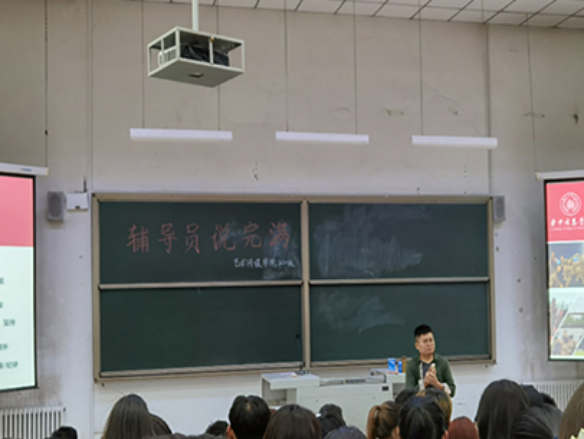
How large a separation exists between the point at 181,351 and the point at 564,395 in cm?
366

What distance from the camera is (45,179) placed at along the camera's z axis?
5901 millimetres

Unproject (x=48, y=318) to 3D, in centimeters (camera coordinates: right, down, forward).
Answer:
(-199, 81, 584)

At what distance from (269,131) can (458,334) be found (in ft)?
8.40

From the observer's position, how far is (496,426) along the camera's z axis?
2.78 metres

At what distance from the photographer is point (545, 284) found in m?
6.80

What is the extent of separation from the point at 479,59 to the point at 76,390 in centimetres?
474

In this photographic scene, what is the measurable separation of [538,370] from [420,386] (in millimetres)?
2114

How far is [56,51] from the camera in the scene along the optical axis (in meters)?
5.94

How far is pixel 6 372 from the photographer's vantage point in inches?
213

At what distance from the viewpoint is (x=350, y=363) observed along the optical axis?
633 centimetres

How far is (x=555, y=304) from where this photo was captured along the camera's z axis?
21.0 ft

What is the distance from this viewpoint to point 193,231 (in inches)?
239

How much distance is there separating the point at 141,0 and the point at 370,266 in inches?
122

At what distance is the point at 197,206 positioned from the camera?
20.0ft

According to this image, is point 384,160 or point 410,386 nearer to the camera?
point 410,386

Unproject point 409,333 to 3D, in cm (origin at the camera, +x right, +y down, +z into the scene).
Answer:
(107, 104, 648)

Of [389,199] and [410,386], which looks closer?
[410,386]

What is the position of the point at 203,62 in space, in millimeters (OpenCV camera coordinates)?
(-392, -695, 3114)

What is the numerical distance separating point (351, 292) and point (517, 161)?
83.4 inches
